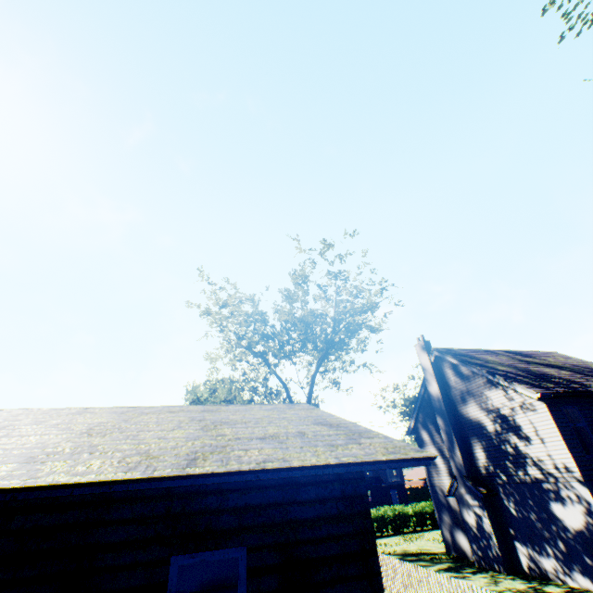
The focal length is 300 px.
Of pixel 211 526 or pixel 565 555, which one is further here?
pixel 565 555

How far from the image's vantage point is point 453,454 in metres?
17.4

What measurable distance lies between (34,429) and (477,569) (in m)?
20.2

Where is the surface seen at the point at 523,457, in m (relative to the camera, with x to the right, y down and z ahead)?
(10.84, 7.66, 14.13)

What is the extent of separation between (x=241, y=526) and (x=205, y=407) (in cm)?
545

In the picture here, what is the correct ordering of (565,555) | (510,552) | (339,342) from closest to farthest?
(565,555), (510,552), (339,342)

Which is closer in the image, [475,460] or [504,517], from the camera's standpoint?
[504,517]

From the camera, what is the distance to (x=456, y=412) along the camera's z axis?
18219 mm

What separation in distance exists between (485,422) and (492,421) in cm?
43

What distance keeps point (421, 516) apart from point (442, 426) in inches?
595

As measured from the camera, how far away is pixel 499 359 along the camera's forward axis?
730 inches

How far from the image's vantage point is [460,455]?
1698cm

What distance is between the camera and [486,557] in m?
15.0

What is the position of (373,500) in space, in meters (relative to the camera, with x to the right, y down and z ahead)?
(13.31, 35.14, 51.00)

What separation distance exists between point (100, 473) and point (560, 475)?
17244 mm

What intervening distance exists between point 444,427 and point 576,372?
8.14 metres

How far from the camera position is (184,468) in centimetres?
375

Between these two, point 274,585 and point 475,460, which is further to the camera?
point 475,460

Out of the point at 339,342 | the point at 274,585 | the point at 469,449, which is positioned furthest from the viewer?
the point at 339,342

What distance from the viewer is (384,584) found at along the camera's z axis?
43.7ft

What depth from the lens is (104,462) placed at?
12.9 ft

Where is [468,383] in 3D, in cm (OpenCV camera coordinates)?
(1015, 512, 1752)

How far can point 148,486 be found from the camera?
3.49 metres
